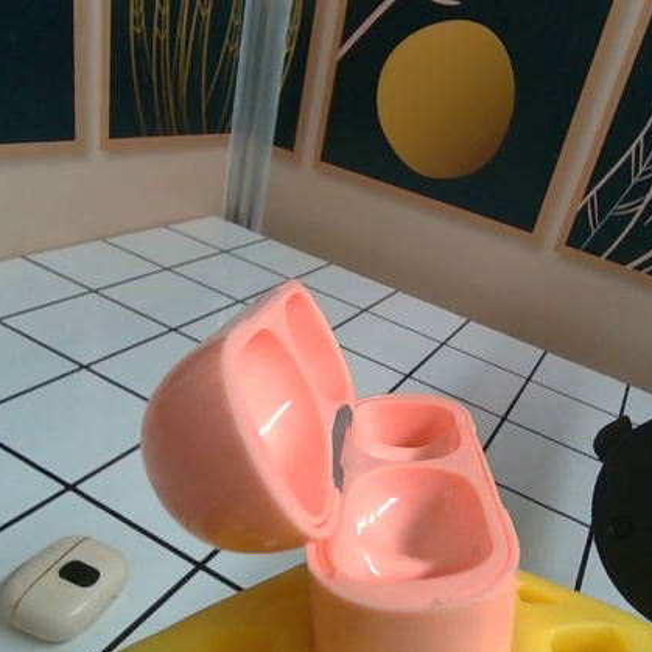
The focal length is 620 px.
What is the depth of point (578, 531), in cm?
45.4
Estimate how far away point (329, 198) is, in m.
0.853
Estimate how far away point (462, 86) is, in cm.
72.9
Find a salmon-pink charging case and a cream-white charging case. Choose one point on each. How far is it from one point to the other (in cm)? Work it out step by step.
Salmon-pink charging case: pixel (428, 545), depth ≈ 6.9 cm
Cream-white charging case: pixel (58, 595), depth ≈ 28.6 cm
Difference across the image ≈ 18.1 cm
Depth difference = 28.6 − 6.9 = 21.7 cm
Straight-line distance = √(difference across the image² + depth difference²) = √(18.1² + 21.7²) = 28.3 cm
